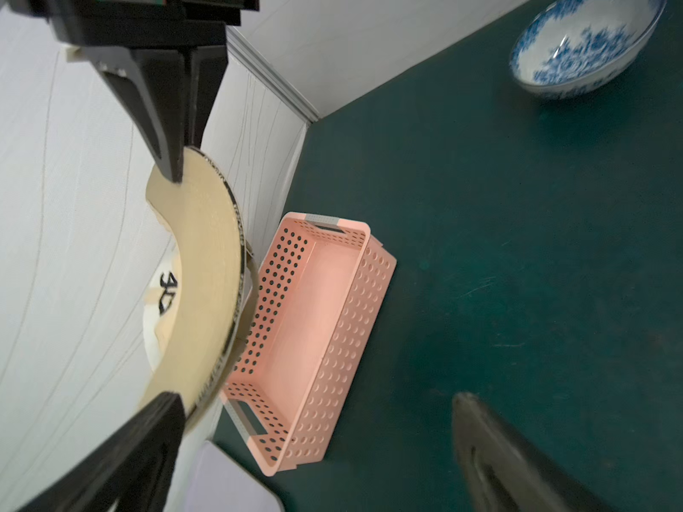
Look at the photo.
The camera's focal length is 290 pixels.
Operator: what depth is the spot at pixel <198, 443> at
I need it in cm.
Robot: about 53.6 cm
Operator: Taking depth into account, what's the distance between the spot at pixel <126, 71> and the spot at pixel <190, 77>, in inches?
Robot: about 1.1 in
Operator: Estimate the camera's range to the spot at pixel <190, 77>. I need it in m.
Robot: about 0.141 m
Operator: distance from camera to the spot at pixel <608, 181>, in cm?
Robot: about 29.2 cm
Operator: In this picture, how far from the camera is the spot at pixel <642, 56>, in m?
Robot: about 0.309 m
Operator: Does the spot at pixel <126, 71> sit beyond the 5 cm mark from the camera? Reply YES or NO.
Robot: YES
